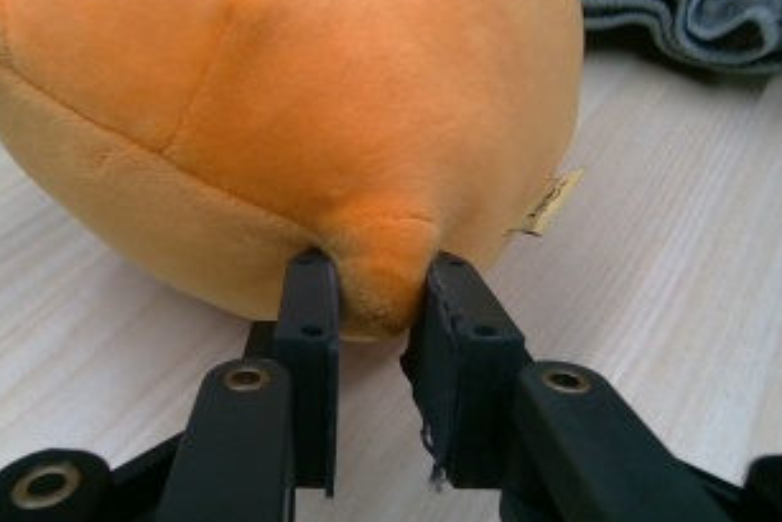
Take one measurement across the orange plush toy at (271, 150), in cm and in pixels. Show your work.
Real span ~ 11.7 cm
Opposite edges: (8, 150), (561, 150)
Span in the image = 561 - 8 = 553 px
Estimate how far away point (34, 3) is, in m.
0.085
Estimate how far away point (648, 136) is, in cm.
21.0
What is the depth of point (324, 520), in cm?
12.3
